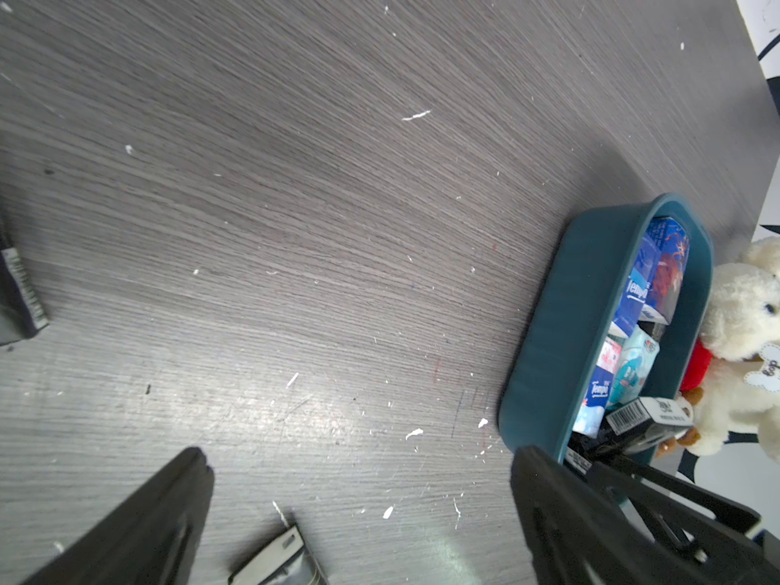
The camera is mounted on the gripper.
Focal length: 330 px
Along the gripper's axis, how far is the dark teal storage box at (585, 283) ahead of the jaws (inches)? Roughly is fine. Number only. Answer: 6
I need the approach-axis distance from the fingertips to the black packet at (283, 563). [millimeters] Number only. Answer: 39
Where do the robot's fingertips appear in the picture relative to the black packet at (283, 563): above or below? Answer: Above
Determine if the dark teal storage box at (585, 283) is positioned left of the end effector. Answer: No
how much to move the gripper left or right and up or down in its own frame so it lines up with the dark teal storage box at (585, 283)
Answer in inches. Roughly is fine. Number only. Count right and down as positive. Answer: (7, 1)
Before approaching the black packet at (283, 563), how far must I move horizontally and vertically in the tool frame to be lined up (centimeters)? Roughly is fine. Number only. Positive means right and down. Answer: (-4, 14)
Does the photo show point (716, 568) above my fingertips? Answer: No
